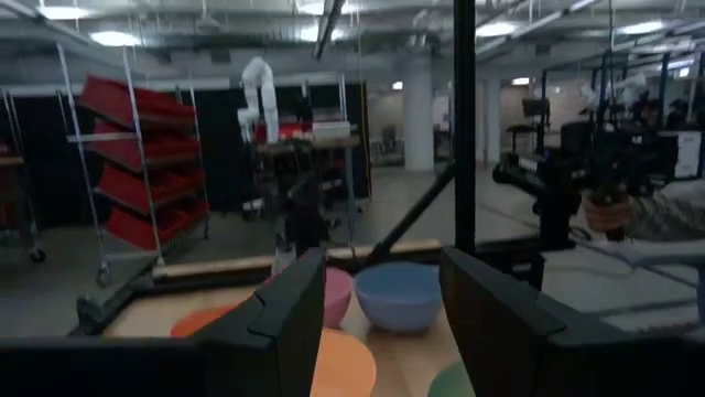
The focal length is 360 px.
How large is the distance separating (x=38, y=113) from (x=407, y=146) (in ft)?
13.274

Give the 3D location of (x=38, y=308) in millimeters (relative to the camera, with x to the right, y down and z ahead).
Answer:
(-2039, 685, 2270)

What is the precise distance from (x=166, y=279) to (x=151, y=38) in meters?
3.887

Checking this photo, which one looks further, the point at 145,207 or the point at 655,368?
the point at 145,207

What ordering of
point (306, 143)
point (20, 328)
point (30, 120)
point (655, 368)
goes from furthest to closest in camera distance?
point (30, 120), point (20, 328), point (306, 143), point (655, 368)

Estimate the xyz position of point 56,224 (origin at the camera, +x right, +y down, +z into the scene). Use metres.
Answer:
(-3.009, 0.229, 3.559)

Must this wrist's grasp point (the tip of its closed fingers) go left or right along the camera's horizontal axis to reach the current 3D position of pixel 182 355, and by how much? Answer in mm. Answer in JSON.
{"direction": "left", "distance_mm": 27}

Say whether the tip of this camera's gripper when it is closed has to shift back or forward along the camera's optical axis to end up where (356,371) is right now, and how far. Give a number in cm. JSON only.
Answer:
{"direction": "forward", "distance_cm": 30.3}

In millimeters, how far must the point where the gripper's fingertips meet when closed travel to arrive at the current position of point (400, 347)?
445

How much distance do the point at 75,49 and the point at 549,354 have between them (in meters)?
4.025

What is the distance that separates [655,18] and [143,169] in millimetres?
5517

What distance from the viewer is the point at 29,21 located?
3200 millimetres

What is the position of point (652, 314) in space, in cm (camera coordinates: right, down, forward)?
(158.9, 60.3, 188.1)

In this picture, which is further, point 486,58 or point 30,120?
point 486,58

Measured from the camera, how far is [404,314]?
0.527m

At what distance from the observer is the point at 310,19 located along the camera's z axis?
4.055m

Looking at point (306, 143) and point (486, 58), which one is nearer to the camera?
point (306, 143)

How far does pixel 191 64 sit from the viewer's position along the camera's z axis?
3.999 m

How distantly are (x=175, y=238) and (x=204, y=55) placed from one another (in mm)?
2278

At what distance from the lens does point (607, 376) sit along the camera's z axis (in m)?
0.046

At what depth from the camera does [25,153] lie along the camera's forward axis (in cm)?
340.8

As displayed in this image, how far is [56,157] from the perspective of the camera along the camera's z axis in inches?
135.78

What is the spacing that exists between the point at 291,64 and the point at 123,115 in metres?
2.194

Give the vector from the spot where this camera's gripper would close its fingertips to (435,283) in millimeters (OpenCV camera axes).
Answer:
(129, 122, 504)

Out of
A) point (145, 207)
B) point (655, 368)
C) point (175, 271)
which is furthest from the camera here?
point (145, 207)

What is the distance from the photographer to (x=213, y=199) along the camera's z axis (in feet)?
11.889

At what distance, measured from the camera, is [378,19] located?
13.825ft
